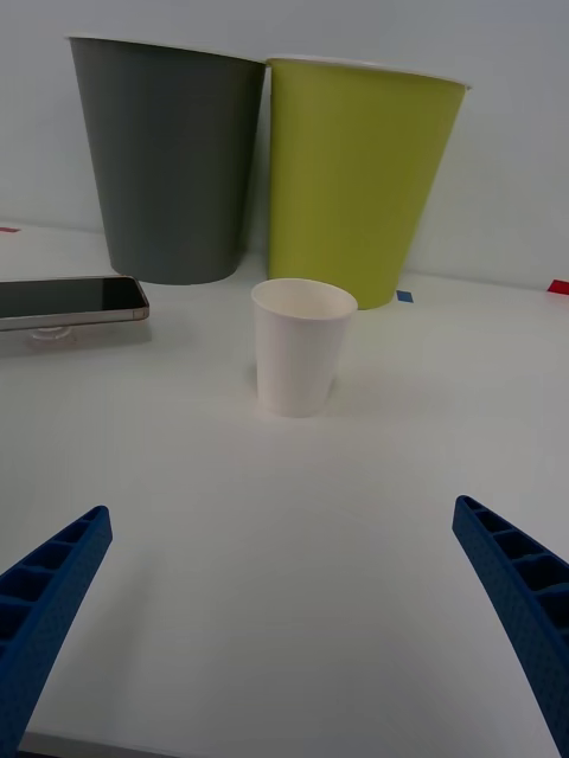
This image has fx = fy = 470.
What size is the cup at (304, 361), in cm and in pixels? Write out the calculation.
True size ≈ 9.9 cm
Edges: (304, 280), (304, 416)
Size in pixels = 416 − 280 = 136 px
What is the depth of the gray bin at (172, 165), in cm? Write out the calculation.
True size ≈ 16.9 cm
Edges: (92, 157), (249, 176)
Size in pixels = √((249 − 92)² + (176 − 157)²) = 158 px
Distance = focal length × true size / size in pixels = 470 × 16.9 / 158 = 50.3 cm
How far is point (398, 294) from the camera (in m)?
0.587
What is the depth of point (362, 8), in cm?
50.5
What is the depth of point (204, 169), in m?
0.471
